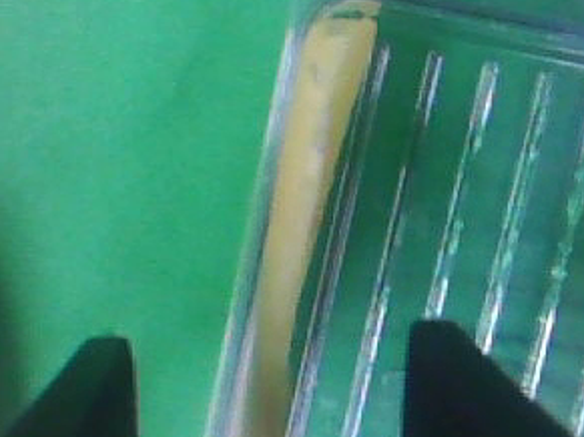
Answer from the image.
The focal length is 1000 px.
Q: Give me the range from the camera to the surface at (245, 305).
A: 207 mm
Q: From this vantage point, how far off is the surface at (420, 223)?
A: 203 mm
Q: Which has the larger distance to the camera, the surface at (133, 435) or the surface at (490, 265)?
A: The surface at (490, 265)
Q: What depth does the camera see the surface at (466, 293) at?
A: 206 mm
Q: How far away from the viewer does the surface at (446, 285) sit?
A: 206 mm
Q: Determine whether the surface at (159, 17) is positioned at a distance of less than 300 mm from the camera.
A: Yes
